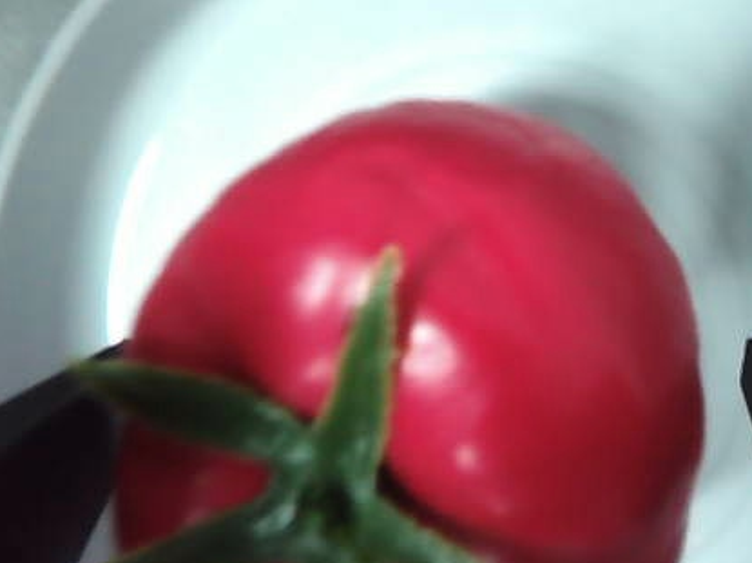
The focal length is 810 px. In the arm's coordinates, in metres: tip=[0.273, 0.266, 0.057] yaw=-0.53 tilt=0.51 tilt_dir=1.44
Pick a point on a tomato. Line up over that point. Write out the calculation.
Tomato: at (546, 442)
Spot straight below the gripper: (448, 363)
Gap right in the image ~ 0.018 m
Gap up in the image ~ -0.001 m
Image right, in the arm's axes = (cos(yaw), sin(yaw)) = (cos(-0.53), sin(-0.53)) = (0.863, -0.506)
Image up, in the arm's axes = (-sin(yaw), cos(yaw)) = (0.506, 0.863)
Move = gap right * image right + gap up * image up = 0.018 * (0.863, -0.506) + (-0.001) * (0.506, 0.863) = (0.015, -0.010) m
Target = tip + move = (0.273, 0.266) + (0.015, -0.010) = (0.288, 0.256) m
Length of the move = sqrt(0.015**2 + (-0.010)**2) = 0.018 m
Already lined up (within 0.02 m)? 0.018 < 0.02, so yes
